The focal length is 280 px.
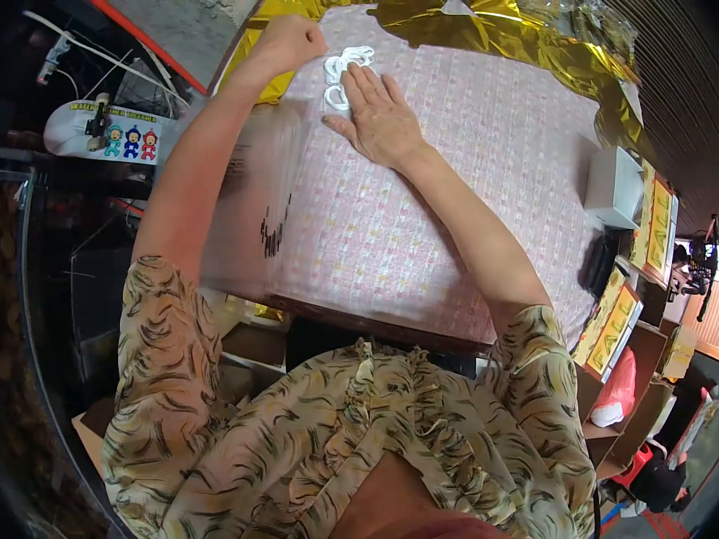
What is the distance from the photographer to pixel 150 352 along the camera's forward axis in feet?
0.509

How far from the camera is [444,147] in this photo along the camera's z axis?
1.156 feet

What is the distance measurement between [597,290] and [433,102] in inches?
16.40

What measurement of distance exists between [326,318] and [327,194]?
165mm

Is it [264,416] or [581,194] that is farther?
[581,194]

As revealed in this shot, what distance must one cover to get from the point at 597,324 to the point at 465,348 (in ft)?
0.929

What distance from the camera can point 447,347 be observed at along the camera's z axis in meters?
0.375

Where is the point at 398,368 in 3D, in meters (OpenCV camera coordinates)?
(0.045, 0.114, 0.305)

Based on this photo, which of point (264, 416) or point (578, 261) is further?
point (578, 261)

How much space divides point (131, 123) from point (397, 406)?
110.5cm

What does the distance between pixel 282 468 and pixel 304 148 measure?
14.41 inches

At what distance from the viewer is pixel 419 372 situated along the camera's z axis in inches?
11.62

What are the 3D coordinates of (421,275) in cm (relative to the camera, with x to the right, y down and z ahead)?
(8.4, 0.8, 36.9)

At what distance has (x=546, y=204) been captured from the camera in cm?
35.7

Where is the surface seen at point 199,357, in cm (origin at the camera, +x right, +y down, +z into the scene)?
(-13.7, 7.5, 20.1)

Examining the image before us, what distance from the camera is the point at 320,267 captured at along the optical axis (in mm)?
367

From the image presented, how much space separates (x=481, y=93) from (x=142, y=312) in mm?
509

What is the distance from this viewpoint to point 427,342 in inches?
14.68

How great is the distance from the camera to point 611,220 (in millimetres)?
334

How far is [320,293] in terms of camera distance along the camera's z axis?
369 millimetres
